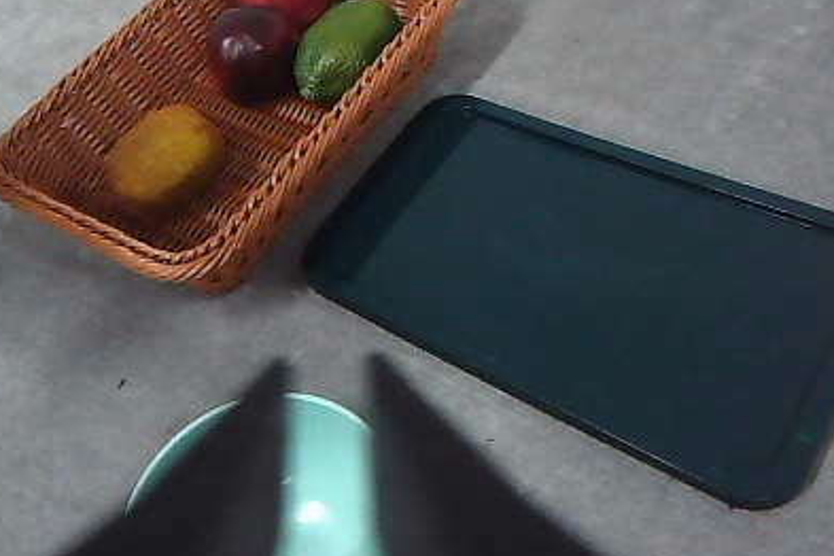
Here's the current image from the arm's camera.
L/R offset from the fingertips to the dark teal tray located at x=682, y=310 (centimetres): right by 17.2
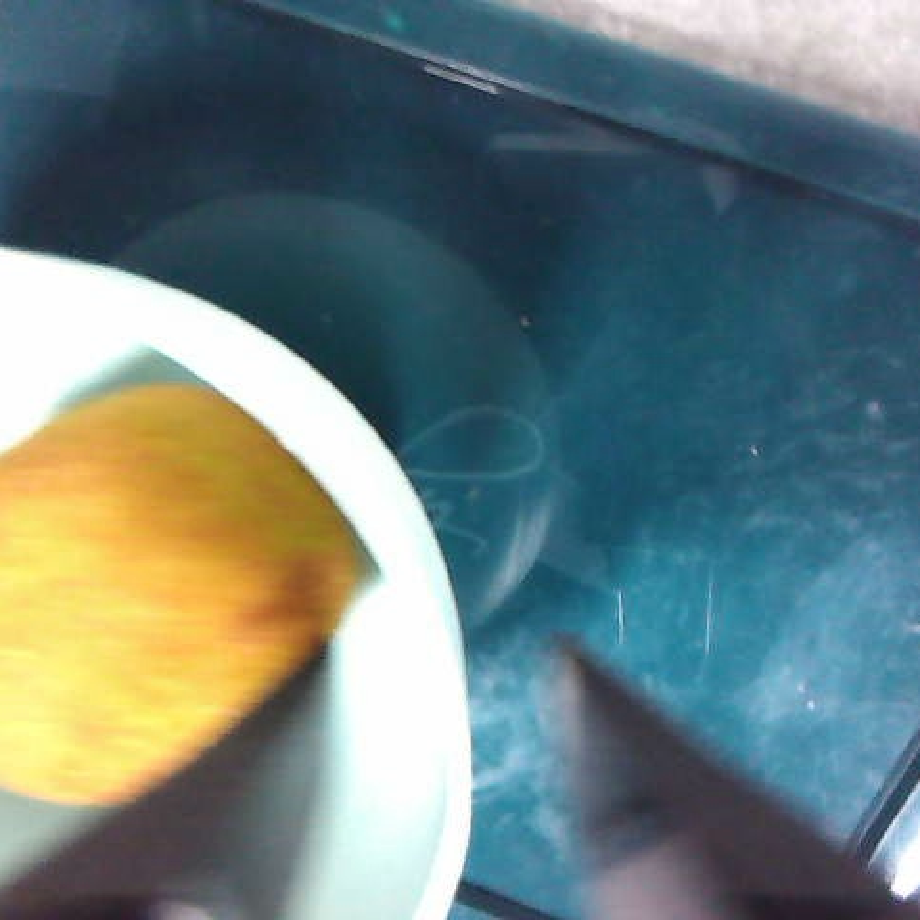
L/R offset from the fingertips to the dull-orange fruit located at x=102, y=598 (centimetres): left by 4.1
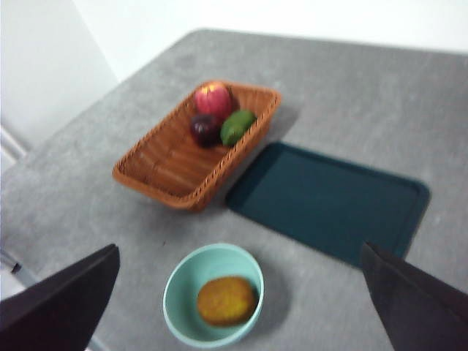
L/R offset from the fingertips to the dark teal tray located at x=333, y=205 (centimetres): right by 13.7
